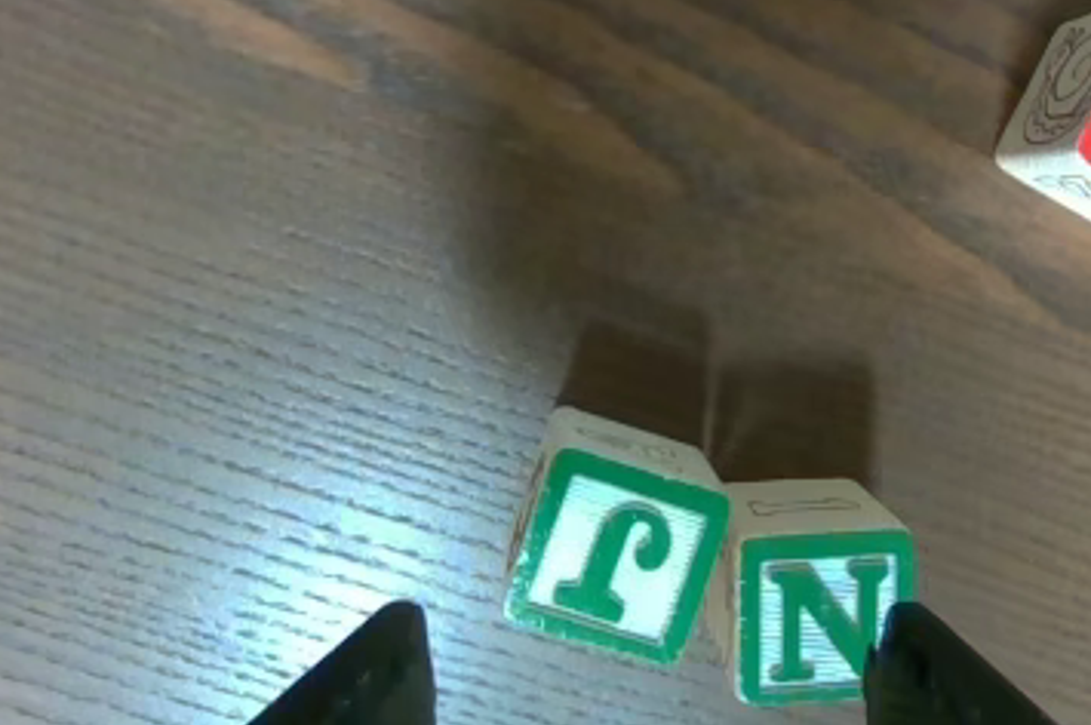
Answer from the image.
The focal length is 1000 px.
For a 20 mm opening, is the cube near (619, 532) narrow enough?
no
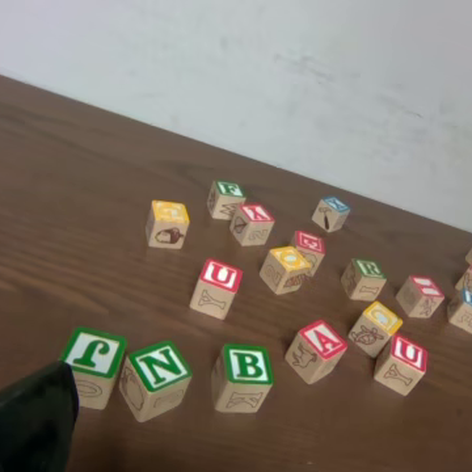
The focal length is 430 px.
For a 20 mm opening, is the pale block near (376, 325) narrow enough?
no
